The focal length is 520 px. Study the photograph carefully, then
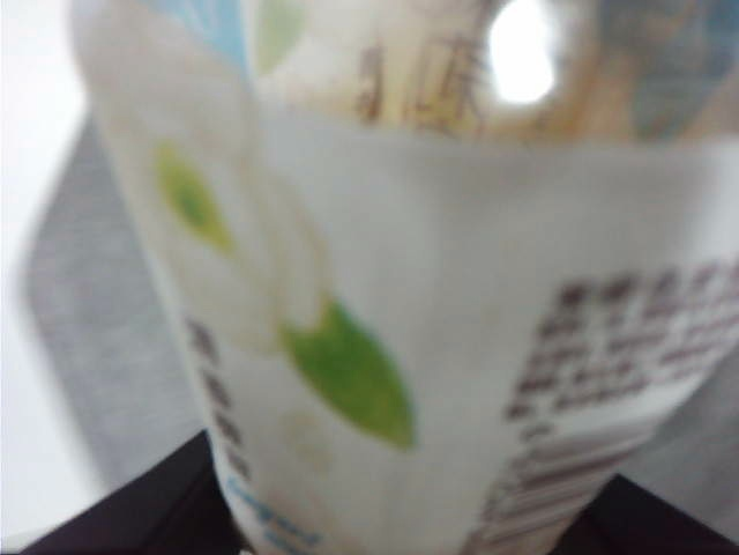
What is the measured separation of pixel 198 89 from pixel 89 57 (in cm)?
5.7

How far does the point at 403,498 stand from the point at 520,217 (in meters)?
0.064

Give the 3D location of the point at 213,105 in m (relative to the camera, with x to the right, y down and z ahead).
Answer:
(-0.042, -0.044, 0.134)

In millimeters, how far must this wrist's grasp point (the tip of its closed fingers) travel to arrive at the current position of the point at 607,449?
58

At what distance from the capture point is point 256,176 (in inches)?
5.04

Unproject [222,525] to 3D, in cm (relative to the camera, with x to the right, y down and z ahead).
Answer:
(-2.7, 4.3, 9.1)

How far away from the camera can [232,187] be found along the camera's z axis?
5.18 inches

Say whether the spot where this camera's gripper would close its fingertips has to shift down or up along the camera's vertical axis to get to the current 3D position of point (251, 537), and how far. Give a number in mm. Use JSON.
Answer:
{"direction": "down", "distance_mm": 19}

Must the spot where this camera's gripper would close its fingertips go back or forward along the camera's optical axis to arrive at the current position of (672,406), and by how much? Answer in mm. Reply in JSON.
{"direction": "forward", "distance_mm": 19}

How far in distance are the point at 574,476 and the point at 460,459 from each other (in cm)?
1.9

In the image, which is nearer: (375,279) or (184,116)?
(375,279)

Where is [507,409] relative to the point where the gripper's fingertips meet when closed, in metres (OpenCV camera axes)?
(0.035, 0.007, 0.021)

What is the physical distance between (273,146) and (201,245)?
0.112 ft

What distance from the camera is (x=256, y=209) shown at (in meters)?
0.128

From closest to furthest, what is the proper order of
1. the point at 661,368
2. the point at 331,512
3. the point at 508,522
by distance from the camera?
1. the point at 331,512
2. the point at 508,522
3. the point at 661,368

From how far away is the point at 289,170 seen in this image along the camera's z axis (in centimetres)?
12.5

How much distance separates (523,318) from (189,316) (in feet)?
0.321

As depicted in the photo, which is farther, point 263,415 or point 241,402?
point 241,402

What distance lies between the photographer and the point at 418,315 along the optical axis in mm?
113

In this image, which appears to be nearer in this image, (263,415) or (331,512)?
(331,512)

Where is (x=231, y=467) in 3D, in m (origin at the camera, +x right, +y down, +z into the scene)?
(-0.026, 0.034, 0.093)

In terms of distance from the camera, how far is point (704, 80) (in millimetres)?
131

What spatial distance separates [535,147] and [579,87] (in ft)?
0.068

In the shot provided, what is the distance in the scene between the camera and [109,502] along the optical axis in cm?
7.7

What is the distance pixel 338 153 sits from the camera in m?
0.123

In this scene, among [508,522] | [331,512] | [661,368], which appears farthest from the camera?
[661,368]

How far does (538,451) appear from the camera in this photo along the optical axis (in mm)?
90
